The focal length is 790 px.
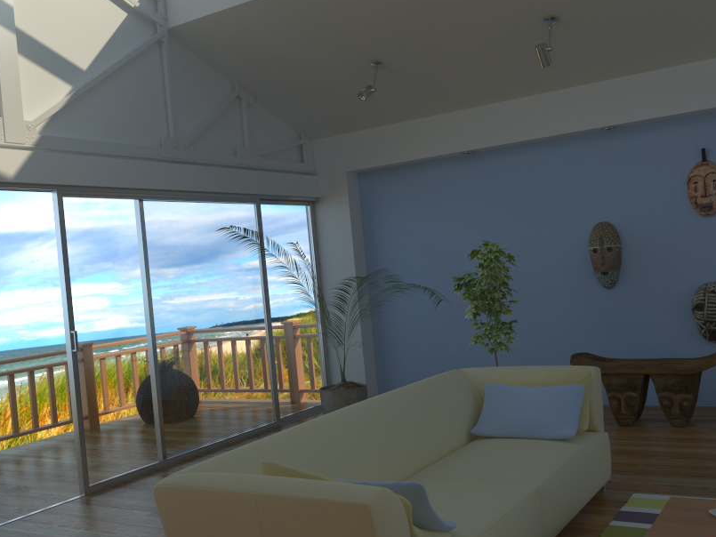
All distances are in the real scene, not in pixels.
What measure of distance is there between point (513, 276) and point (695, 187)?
1610 mm

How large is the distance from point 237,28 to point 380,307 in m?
2.89

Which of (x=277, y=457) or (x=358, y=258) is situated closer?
(x=277, y=457)

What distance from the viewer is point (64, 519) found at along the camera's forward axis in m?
4.56

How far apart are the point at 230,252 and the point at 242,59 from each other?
156 centimetres

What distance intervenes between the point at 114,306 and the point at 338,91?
261 cm

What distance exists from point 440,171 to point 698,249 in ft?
7.41

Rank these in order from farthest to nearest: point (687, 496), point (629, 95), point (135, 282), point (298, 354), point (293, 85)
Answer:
point (298, 354), point (293, 85), point (629, 95), point (135, 282), point (687, 496)

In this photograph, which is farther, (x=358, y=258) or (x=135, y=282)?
(x=358, y=258)

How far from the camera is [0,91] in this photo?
188 inches

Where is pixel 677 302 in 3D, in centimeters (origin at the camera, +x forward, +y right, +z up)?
(606, 245, -26)

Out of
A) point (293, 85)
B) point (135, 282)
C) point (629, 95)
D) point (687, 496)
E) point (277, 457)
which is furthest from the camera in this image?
point (293, 85)

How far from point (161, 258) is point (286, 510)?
3745 millimetres

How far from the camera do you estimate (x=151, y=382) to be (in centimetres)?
563

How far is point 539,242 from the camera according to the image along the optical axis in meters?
6.61

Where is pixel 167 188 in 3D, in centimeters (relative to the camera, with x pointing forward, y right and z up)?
(582, -140, 59)

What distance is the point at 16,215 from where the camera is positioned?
36.7ft

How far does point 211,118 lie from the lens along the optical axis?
6341mm

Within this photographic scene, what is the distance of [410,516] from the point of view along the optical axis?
7.91ft

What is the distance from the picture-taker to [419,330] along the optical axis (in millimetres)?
7253

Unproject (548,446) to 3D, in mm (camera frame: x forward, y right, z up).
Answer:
(3746, 903, -846)

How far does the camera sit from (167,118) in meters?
6.01

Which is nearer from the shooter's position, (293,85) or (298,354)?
(293,85)
